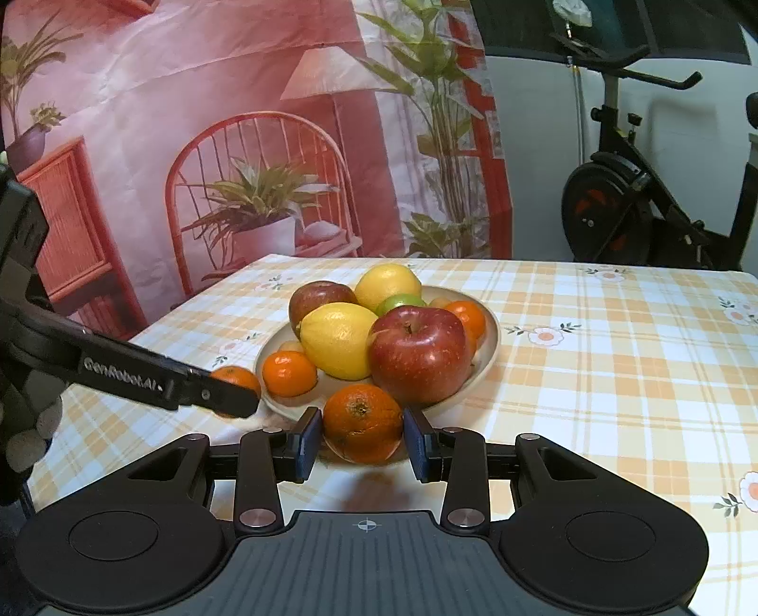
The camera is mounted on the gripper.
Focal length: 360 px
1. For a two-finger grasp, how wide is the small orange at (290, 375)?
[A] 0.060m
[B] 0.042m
B
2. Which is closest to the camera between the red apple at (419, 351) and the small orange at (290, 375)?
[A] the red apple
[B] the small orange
A
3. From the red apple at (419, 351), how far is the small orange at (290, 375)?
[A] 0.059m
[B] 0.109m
B
